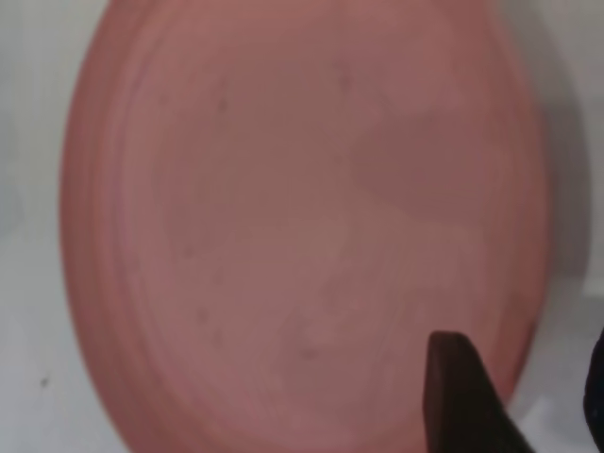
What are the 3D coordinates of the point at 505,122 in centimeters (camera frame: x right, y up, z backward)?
(5.5, 2.9, -15.3)

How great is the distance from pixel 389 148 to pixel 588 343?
75 mm

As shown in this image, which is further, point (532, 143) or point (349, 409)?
point (349, 409)

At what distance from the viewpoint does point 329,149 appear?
0.188 metres

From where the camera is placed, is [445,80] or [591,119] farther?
[445,80]

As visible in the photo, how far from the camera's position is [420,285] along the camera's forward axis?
17.1 centimetres

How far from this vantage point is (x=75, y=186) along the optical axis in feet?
0.875

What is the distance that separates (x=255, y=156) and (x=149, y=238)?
69mm

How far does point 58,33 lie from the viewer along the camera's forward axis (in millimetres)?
292

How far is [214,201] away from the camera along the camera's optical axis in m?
0.223

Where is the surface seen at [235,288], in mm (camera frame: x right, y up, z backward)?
(-23, -22, -219)

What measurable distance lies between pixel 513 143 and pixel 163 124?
5.67 inches

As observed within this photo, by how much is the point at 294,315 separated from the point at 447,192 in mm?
71

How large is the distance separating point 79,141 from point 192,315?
10.0cm

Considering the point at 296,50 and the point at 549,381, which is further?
the point at 296,50

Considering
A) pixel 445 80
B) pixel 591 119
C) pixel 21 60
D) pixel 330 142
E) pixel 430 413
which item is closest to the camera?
pixel 430 413

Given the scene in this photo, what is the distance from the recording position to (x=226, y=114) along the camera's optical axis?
21.7 cm

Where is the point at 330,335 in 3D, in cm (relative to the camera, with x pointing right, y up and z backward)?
(1.1, -3.5, -19.2)

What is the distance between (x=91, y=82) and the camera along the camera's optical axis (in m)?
0.260

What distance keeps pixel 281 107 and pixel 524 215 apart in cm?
9.0

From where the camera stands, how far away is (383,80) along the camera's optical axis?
174 mm

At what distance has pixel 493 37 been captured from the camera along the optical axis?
15.4cm

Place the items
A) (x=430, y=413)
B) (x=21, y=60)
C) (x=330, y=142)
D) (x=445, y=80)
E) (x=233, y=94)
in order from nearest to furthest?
(x=430, y=413), (x=445, y=80), (x=330, y=142), (x=233, y=94), (x=21, y=60)
